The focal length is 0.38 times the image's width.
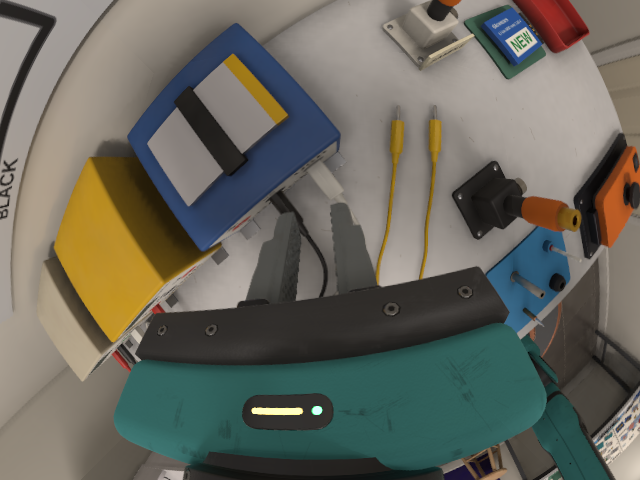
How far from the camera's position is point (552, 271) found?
0.213 meters

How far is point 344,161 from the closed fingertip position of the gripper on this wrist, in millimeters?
82

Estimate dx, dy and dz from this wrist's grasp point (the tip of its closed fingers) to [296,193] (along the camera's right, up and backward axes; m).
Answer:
(-0.018, 0.030, -0.066)

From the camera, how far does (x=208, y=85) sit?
0.127 m

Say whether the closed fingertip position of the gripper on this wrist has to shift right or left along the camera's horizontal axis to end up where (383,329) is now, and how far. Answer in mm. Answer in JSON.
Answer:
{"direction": "right", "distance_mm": 18}

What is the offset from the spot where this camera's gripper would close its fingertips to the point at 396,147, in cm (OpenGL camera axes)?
(6.8, 6.7, -3.9)

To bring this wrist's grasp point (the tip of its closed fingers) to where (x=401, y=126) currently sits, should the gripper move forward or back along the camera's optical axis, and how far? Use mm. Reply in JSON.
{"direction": "forward", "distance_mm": 34}

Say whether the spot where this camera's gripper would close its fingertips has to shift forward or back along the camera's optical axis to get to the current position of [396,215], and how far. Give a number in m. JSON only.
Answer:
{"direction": "forward", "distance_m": 0.064}

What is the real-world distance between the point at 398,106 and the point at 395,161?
0.050 m

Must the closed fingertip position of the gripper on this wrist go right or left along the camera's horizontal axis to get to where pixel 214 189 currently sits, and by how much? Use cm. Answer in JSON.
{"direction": "left", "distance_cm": 6.6}

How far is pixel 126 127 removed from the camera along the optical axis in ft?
0.509

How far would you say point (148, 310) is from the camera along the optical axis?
195mm

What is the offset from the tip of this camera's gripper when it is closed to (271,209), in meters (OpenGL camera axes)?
(-0.042, 0.017, -0.071)

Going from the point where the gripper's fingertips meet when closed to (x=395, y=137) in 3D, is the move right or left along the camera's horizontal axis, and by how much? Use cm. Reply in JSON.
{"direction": "right", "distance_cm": 6.7}

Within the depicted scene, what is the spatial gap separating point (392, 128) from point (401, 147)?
0.018 m

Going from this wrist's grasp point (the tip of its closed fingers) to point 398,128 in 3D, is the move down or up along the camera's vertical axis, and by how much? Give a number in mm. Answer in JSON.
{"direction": "up", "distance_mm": 83}

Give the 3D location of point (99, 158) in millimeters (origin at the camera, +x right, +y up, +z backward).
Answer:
(-173, 64, -130)

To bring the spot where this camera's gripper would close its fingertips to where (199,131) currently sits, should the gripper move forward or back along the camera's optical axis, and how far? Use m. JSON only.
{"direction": "back", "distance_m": 0.019}

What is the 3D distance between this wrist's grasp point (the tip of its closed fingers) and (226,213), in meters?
0.058
